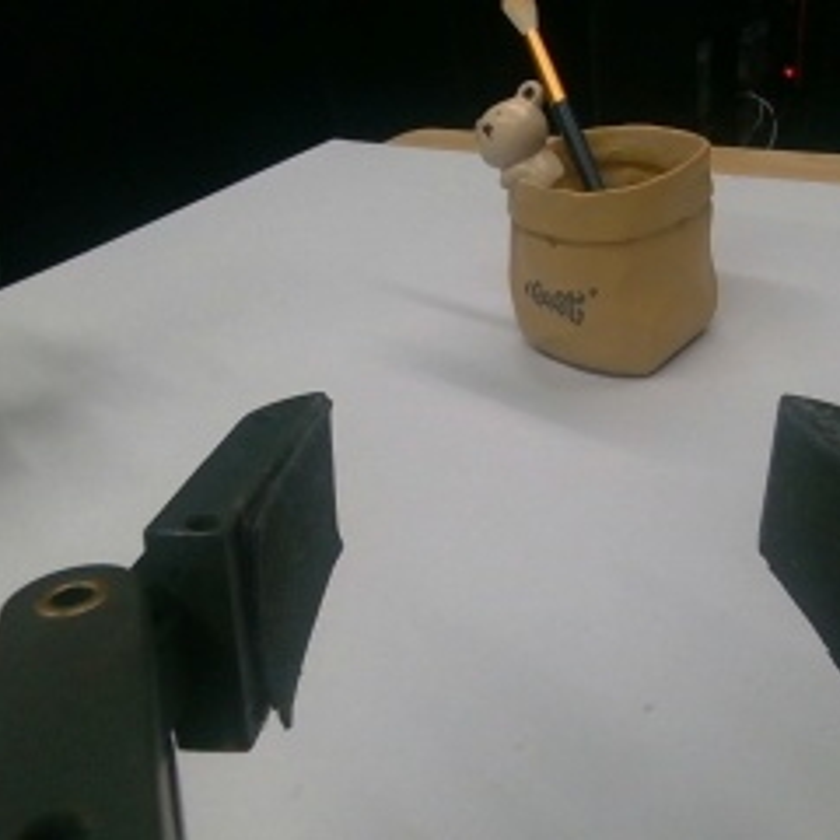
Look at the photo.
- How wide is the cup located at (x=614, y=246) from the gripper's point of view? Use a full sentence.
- Measured across, the cup located at (x=614, y=246) comes to 7.5 cm.
